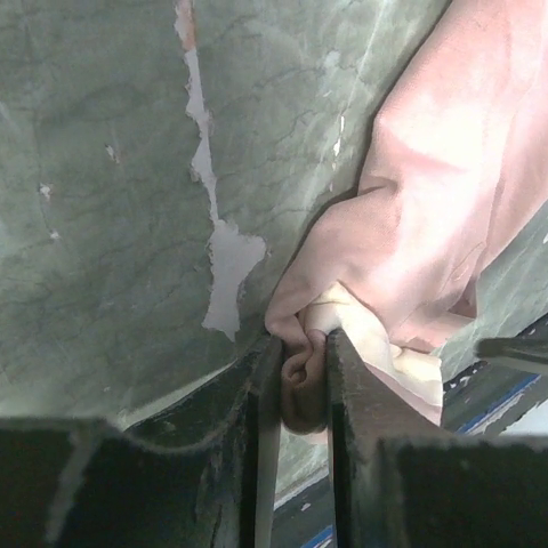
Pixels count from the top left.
Figure out the distance from the fingertips to the pink cloth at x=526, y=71. Roughly is fine. Spell it out.

one hundred two millimetres

